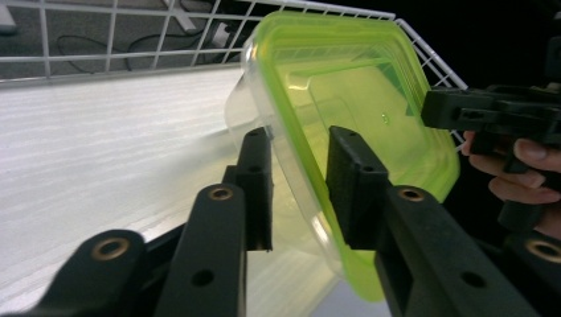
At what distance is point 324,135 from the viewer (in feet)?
0.597

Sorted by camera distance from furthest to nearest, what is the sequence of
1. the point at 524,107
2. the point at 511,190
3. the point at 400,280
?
the point at 511,190 → the point at 524,107 → the point at 400,280

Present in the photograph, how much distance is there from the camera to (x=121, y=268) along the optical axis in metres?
0.047

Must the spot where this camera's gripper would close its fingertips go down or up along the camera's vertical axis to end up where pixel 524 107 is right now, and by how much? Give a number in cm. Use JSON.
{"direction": "up", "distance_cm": 2.6}

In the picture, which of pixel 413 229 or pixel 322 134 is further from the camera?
pixel 322 134

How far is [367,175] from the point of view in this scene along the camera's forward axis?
0.247 ft

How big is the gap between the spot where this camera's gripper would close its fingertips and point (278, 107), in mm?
16

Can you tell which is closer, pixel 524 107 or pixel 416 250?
pixel 416 250

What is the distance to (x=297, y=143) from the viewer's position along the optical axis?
10.8cm

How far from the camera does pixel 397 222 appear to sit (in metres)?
0.066

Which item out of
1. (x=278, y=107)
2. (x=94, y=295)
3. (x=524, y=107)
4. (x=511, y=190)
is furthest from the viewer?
(x=511, y=190)

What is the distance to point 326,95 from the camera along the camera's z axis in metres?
0.185

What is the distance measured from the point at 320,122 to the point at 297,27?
2.47 inches

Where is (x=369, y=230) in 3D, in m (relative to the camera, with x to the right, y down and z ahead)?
(0.025, 0.021, 0.082)

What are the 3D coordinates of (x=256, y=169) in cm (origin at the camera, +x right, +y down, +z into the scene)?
(-0.7, 0.3, 8.1)

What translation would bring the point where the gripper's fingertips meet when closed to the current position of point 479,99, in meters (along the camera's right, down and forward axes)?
(0.126, -0.034, 0.080)

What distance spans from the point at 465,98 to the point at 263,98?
0.494 feet

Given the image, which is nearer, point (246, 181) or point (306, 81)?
point (246, 181)

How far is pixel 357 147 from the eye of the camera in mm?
90

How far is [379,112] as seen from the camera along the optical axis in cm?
20.2

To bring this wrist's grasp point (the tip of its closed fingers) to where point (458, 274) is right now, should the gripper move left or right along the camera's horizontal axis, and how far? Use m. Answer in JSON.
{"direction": "right", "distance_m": 0.026}

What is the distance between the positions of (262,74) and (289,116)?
0.062ft

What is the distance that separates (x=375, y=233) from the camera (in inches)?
3.23

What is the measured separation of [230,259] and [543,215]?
269mm

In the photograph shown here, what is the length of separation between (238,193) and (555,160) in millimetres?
215

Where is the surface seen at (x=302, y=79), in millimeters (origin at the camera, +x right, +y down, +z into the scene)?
(13, -49, 179)
